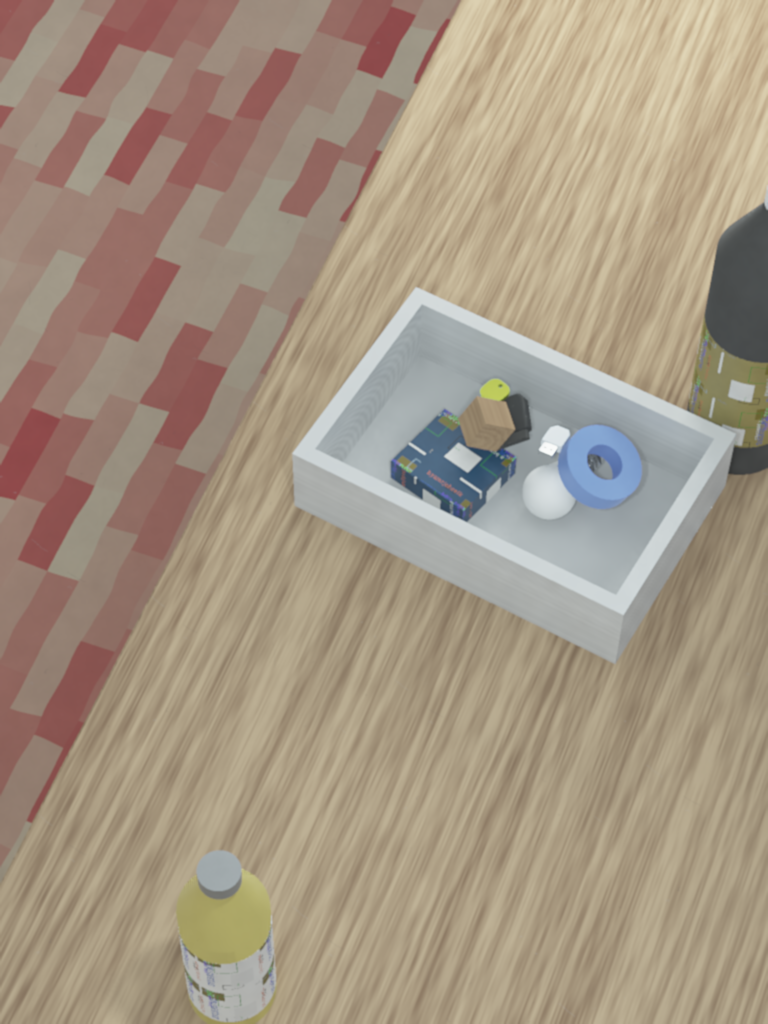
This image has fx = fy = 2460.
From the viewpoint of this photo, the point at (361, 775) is 1.91 m away.
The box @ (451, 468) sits 2.03 m from the camera.
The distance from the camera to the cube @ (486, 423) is 1.99 m.
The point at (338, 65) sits 3.60 m from the camera.
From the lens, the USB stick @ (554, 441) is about 2.01 m away.
